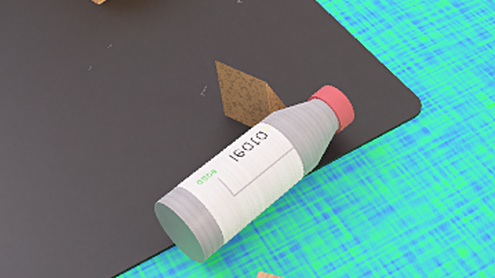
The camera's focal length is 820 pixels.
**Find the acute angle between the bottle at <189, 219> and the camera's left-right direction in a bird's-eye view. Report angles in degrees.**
43

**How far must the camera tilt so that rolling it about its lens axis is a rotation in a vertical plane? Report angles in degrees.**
48

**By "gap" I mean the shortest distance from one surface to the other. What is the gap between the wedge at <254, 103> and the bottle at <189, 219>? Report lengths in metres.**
0.006

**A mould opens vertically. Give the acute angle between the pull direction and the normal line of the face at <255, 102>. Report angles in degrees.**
90

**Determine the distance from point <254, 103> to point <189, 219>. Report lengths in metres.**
0.109

